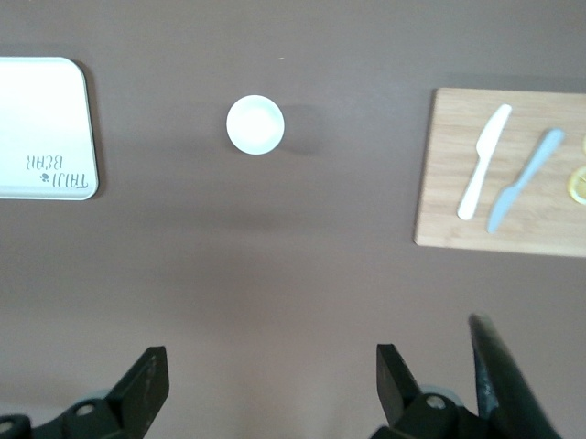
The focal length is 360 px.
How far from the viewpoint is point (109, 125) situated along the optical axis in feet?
1.840

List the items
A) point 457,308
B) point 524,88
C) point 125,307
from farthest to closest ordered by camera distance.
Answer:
point 125,307 → point 457,308 → point 524,88

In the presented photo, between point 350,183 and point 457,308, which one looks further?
point 457,308

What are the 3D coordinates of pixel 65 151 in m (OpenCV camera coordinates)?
(-0.375, -0.114, 0.573)

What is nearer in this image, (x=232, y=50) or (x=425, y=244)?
(x=232, y=50)

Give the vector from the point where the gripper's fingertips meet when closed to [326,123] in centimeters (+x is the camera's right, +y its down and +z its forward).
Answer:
(5.8, -20.9, 37.4)

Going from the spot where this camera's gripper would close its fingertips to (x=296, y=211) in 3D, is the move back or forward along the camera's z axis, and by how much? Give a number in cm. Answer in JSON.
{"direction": "forward", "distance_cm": 41.2}

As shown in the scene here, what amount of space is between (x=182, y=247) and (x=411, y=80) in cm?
44.9

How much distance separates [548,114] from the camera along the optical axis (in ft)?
1.655

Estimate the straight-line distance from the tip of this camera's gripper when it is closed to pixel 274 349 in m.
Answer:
0.512

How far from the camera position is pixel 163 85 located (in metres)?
0.540

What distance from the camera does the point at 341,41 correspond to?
50.8cm

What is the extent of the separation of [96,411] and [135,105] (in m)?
0.541

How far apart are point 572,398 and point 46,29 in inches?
41.97

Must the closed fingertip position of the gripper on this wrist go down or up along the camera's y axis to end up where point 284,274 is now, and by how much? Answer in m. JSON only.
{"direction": "down", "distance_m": 0.032}

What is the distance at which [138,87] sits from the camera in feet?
1.781

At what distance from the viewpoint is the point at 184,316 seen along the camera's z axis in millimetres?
639

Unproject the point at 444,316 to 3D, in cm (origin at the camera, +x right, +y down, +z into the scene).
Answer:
(25.6, 16.5, 60.5)

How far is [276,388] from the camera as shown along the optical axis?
666 millimetres

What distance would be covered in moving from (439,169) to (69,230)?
2.051 ft

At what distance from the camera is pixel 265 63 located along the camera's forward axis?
1.714 feet

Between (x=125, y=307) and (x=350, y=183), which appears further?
(x=125, y=307)

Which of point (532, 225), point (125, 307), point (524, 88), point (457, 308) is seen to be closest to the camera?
point (524, 88)

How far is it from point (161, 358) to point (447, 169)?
502 millimetres

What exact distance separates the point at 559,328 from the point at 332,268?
1.312ft

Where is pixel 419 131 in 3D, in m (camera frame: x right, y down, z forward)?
(0.187, -0.135, 0.531)

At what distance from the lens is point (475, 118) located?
51.3cm
